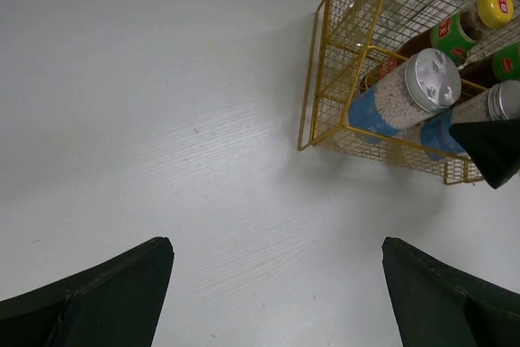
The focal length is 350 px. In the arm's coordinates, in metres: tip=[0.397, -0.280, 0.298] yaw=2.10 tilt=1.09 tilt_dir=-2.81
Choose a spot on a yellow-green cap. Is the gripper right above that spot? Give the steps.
Yellow-green cap: at (495, 5)
Where the gripper would land: (201, 258)
Offset right in the picture: about 0.210 m
Offset up in the picture: about 0.206 m
Picture right, in the arm's axes = (cos(yaw), sin(yaw)) = (cos(2.10), sin(2.10)) = (-0.505, 0.863)
Picture up, in the arm's axes = (-sin(yaw), cos(yaw)) = (-0.863, -0.505)
Move = offset right * picture right + offset up * picture up = 0.210 * (-0.505, 0.863) + 0.206 * (-0.863, -0.505) = (-0.284, 0.077) m
Goal = tip + move = (0.397, -0.280) + (-0.284, 0.077) = (0.113, -0.203) m
Length of the move = sqrt((-0.284)^2 + 0.077^2) = 0.294 m
Lined up (within 0.02 m)? 0.294 >= 0.02, so no
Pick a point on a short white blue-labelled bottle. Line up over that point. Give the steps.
Short white blue-labelled bottle: at (425, 85)
Where the gripper would land: (201, 258)
Offset right in the picture: about 0.164 m
Offset up in the picture: about 0.145 m
Picture right, in the arm's axes = (cos(yaw), sin(yaw)) = (cos(2.10), sin(2.10)) = (-0.505, 0.863)
Picture up, in the arm's axes = (-sin(yaw), cos(yaw)) = (-0.863, -0.505)
Move = offset right * picture right + offset up * picture up = 0.164 * (-0.505, 0.863) + 0.145 * (-0.863, -0.505) = (-0.208, 0.068) m
Goal = tip + move = (0.397, -0.280) + (-0.208, 0.068) = (0.189, -0.212) m
Length of the move = sqrt((-0.208)^2 + 0.068^2) = 0.219 m
Lined up already (within 0.02 m)? 0.219 >= 0.02, so no
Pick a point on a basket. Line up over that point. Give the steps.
Basket: at (348, 43)
Where the gripper would land: (201, 258)
Offset right in the picture: about 0.171 m
Offset up in the picture: about 0.274 m
Picture right, in the arm's axes = (cos(yaw), sin(yaw)) = (cos(2.10), sin(2.10)) = (-0.505, 0.863)
Picture up, in the arm's axes = (-sin(yaw), cos(yaw)) = (-0.863, -0.505)
Move = offset right * picture right + offset up * picture up = 0.171 * (-0.505, 0.863) + 0.274 * (-0.863, -0.505) = (-0.323, 0.009) m
Goal = tip + move = (0.397, -0.280) + (-0.323, 0.009) = (0.074, -0.271) m
Length of the move = sqrt((-0.323)^2 + 0.009^2) = 0.323 m
Lined up already (within 0.02 m)? 0.323 >= 0.02, so no
